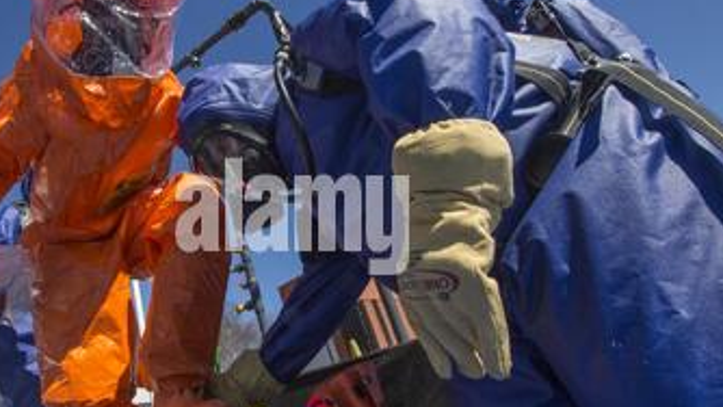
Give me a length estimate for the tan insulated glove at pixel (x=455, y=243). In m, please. roughly 0.38 meters
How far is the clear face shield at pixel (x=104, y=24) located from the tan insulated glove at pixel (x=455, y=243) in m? roughly 1.48 meters
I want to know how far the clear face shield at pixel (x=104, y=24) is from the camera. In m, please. roughly 2.53 meters
